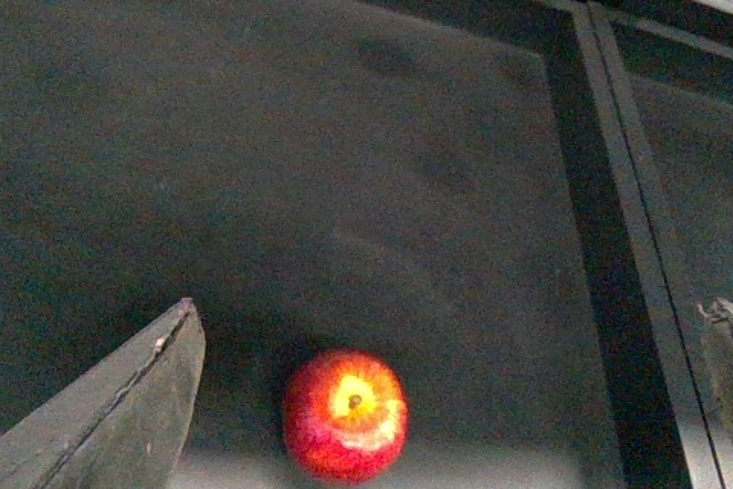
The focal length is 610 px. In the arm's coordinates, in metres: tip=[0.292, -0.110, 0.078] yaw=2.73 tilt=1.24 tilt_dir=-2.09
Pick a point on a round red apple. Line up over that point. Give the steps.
Round red apple: at (347, 417)
Going straight down, the gripper lands: below the picture
Gap right in the picture ≈ 0.051 m
Gap up in the picture ≈ 0.075 m
Picture right, in the arm's axes = (cos(yaw), sin(yaw)) = (cos(2.73), sin(2.73)) = (-0.916, 0.400)
Picture up, in the arm's axes = (-sin(yaw), cos(yaw)) = (-0.400, -0.916)
Move = gap right × picture right + gap up × picture up = 0.051 × (-0.916, 0.400) + 0.075 × (-0.400, -0.916) = (-0.077, -0.048) m
Goal = tip + move = (0.292, -0.110) + (-0.077, -0.048) = (0.215, -0.158) m
Length of the move = √((-0.077)² + (-0.048)²) = 0.091 m
Lined up already (within 0.02 m)? 0.091 ≥ 0.02, so no
